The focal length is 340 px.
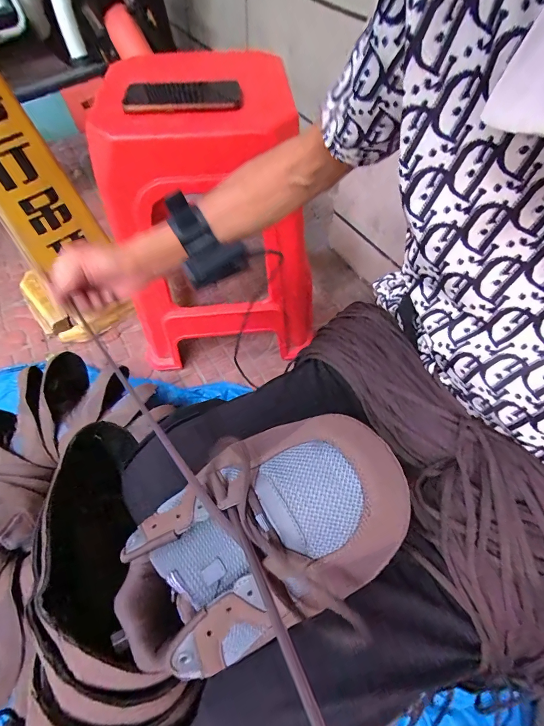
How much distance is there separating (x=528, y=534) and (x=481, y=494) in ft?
0.127

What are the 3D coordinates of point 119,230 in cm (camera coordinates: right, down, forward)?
(-23.2, -20.2, 52.0)

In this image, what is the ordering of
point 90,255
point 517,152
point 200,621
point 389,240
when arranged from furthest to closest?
point 389,240 > point 90,255 > point 200,621 > point 517,152

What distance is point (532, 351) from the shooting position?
21.6 centimetres

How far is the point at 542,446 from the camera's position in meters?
0.227

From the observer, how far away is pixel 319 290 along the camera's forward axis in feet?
3.049

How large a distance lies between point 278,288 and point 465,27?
1.667ft

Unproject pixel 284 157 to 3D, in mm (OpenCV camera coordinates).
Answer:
(12, -207, 345)

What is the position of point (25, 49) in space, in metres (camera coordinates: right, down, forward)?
(-0.959, -1.219, 1.332)

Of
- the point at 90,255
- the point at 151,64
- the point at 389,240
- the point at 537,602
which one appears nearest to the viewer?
the point at 537,602

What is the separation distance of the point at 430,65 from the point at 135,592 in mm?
378

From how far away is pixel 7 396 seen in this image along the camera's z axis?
2.411ft

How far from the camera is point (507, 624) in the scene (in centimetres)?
25.7

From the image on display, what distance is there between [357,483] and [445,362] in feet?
0.440

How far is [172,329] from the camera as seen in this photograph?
0.711 metres

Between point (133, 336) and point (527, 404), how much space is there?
2.687 ft

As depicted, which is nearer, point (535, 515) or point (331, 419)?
point (331, 419)

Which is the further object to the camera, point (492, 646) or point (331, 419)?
point (492, 646)

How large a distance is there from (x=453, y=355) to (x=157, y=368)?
0.688 meters

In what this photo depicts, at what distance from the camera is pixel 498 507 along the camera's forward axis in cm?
26.3

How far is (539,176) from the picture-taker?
0.590ft

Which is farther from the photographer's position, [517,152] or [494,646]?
[494,646]

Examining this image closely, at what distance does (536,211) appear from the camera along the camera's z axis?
19.0 cm
